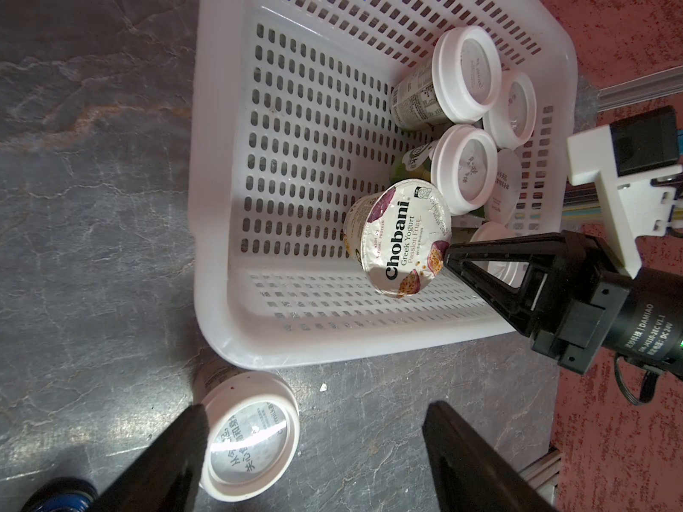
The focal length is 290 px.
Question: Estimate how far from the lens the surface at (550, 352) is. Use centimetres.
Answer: About 20.6 centimetres.

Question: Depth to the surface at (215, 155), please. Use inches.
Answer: About 4.7 inches.

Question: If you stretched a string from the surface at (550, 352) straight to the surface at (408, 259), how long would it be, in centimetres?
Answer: Around 11.2 centimetres.

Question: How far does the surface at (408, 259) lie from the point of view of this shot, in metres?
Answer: The surface at (408, 259) sits about 0.256 metres away.

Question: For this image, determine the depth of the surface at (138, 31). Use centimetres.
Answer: Approximately 17.9 centimetres.

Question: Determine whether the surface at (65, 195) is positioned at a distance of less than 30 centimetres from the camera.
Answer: yes

